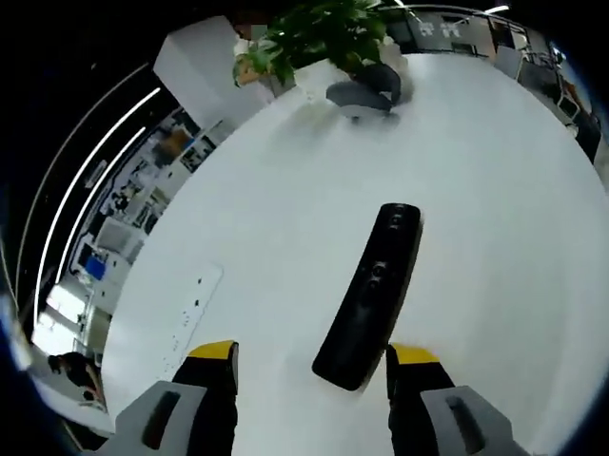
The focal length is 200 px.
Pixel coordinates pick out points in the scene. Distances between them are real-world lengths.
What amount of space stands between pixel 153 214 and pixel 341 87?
214.4cm

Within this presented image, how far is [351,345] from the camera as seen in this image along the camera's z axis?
124 millimetres

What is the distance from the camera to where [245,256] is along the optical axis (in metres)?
0.240

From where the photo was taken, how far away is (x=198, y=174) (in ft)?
1.977

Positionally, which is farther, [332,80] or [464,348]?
[332,80]

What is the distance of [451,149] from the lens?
19.1cm

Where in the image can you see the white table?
(494, 218)

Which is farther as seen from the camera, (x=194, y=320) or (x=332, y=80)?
(x=332, y=80)

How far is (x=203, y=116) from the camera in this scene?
6.850 feet

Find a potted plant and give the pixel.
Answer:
[324,33]

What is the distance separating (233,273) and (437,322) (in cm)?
22.4

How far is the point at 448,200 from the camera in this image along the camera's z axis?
0.162 meters

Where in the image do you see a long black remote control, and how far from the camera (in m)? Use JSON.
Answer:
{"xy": [371, 294], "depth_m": 0.139}

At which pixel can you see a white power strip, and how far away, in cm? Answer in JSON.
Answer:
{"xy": [190, 318], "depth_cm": 22.7}

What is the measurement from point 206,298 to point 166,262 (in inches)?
8.88

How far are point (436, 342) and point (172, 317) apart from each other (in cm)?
34.6

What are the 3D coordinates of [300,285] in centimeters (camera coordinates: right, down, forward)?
(-1.4, 4.0, 18.5)

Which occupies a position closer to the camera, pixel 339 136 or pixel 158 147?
pixel 339 136

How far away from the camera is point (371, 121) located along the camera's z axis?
0.298 meters

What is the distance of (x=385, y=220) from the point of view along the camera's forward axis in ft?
0.549

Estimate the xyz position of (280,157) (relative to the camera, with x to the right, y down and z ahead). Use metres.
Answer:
(-0.065, -0.163, 0.353)
